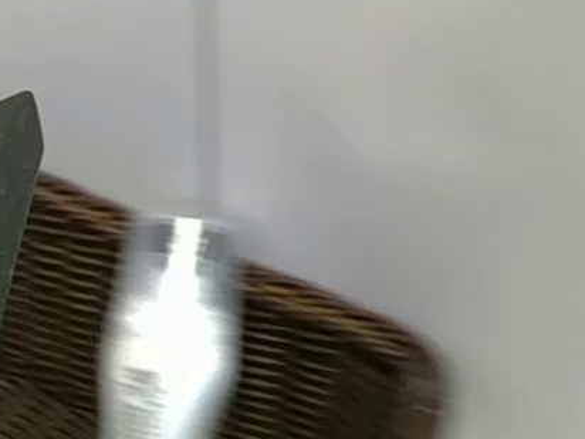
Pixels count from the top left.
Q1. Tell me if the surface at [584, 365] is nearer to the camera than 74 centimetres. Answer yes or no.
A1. Yes.

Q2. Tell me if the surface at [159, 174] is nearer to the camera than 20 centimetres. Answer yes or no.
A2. No.

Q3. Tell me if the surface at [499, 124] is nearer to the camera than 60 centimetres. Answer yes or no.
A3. Yes.

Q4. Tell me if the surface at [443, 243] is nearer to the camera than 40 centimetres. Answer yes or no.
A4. Yes.

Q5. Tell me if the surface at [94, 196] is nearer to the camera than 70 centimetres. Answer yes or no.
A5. Yes.

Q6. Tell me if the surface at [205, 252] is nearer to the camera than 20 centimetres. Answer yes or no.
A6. No.

